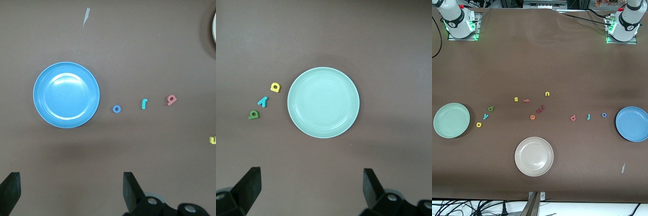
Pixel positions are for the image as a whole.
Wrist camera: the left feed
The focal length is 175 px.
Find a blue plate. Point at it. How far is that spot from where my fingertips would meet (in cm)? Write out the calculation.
Where the fingertips would meet: pixel (72, 175), depth: about 16.4 cm
Blue plate: pixel (66, 94), depth: about 53.7 cm
Forward = object depth - fingertip depth = 53.7 - 16.4 = 37.3 cm
Right of the fingertips: about -4.2 cm
Down from the fingertips: about -10.9 cm
Distance = sqrt(forward^2 + right^2 + down^2) = sqrt(37.3^2 + (-4.2)^2 + (-10.9)^2) = 39.1 cm
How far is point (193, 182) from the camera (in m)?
0.583
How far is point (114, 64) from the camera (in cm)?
53.0
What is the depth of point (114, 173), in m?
0.575
